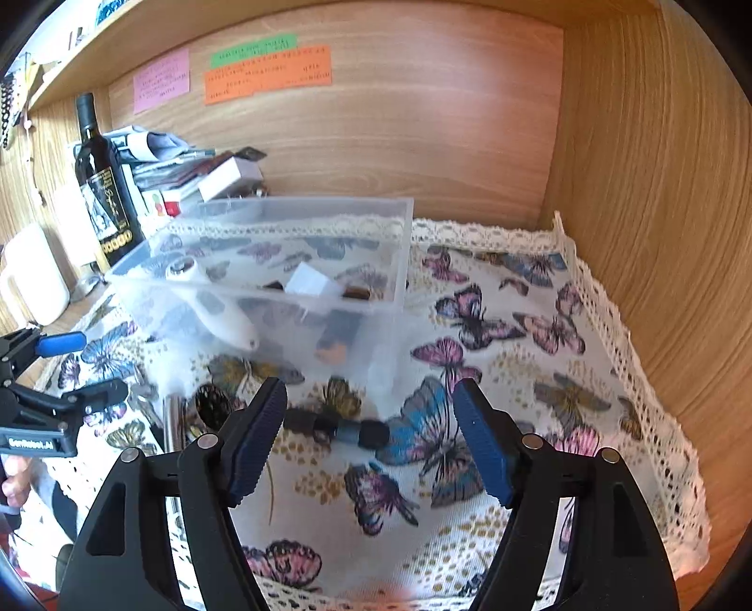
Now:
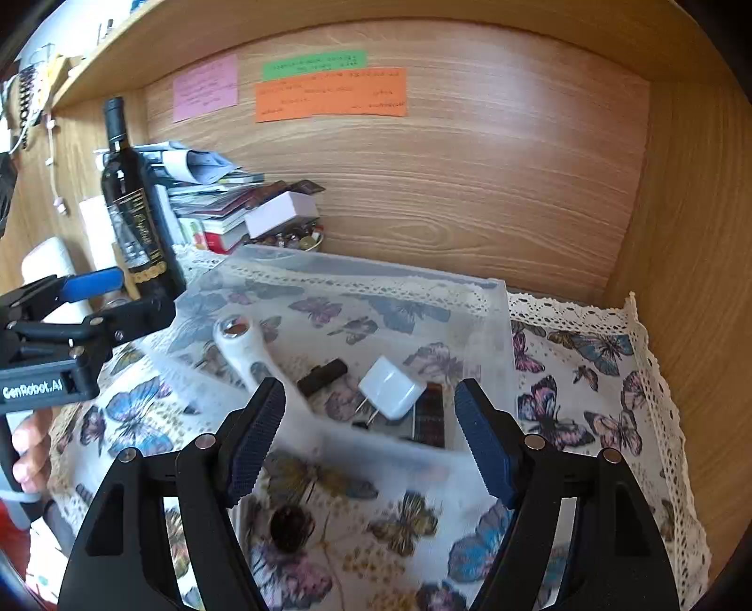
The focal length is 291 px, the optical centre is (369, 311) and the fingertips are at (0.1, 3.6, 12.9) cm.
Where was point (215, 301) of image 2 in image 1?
[175, 257]
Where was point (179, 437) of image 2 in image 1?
[141, 360]
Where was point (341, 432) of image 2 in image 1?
[275, 333]
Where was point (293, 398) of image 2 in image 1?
[235, 313]
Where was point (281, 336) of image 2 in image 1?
[228, 274]
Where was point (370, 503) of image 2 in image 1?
[297, 387]
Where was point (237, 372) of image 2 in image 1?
[188, 304]
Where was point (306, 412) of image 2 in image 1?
[244, 322]
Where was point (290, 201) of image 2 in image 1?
[235, 166]
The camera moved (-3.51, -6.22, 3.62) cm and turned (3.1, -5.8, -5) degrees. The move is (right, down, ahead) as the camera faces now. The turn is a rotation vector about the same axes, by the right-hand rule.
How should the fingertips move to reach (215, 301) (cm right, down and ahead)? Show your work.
Same point in image 1: (175, 257)
Lens distortion: too large to triangulate
Depth ≈ 31.0 cm
Right of the camera ≈ -18.2 cm
Down from the camera ≈ -1.1 cm
Offset = (right, down, depth) - fingertips = (-18.2, -1.1, 31.0) - (0.1, 3.6, 12.9) = (-18.3, -4.7, 18.1) cm
Would closing now pinch that exact spot? no
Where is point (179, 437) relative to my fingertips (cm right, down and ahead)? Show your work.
Same point in image 1: (141, 360)
Lens distortion: too large to triangulate
Depth ≈ 18.0 cm
Right of the camera ≈ -15.1 cm
Down from the camera ≈ 10.0 cm
Offset = (right, down, depth) - fingertips = (-15.1, 10.0, 18.0) - (0.1, 3.6, 12.9) = (-15.2, 6.4, 5.1) cm
Would closing now pinch that exact spot? no
